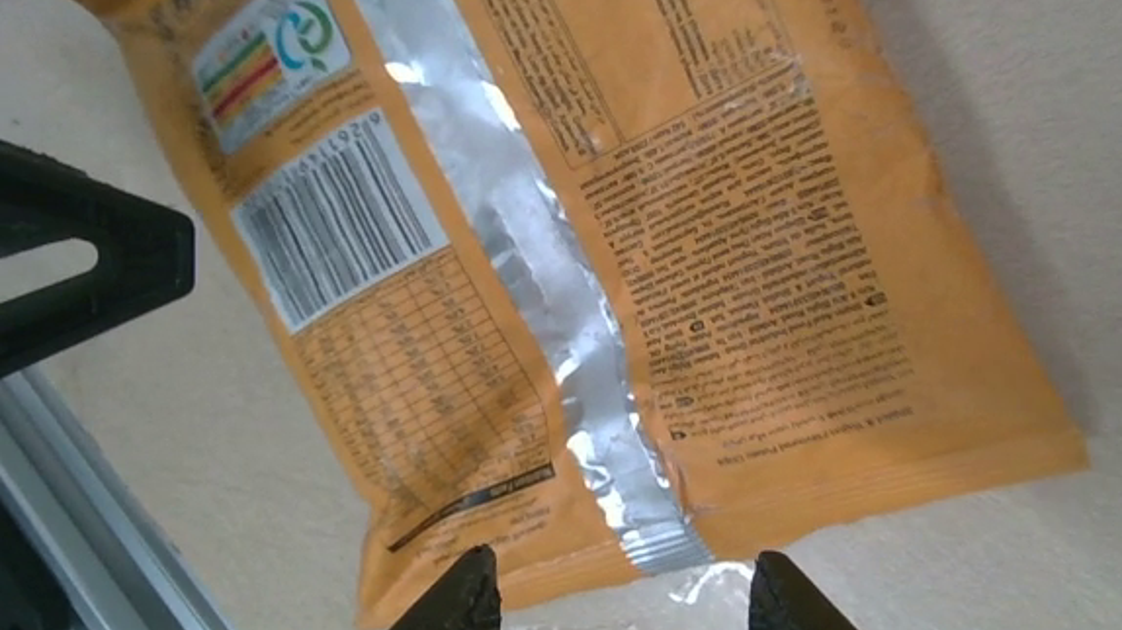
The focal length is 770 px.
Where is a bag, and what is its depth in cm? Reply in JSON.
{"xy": [554, 157], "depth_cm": 14.4}
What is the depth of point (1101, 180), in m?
0.134
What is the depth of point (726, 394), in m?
0.143
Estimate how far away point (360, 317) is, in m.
0.152
